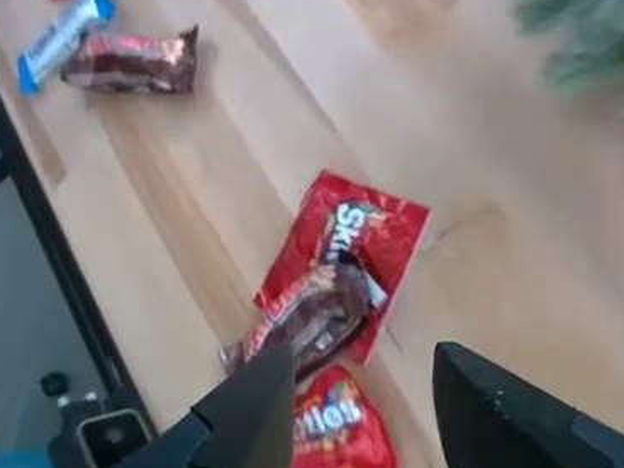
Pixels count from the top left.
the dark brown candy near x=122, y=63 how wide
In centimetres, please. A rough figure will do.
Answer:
3 centimetres
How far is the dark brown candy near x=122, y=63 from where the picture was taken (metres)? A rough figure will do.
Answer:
0.33 metres
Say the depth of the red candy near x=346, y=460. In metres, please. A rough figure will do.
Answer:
0.27 metres
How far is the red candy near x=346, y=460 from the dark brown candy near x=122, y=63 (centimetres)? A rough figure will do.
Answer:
26 centimetres
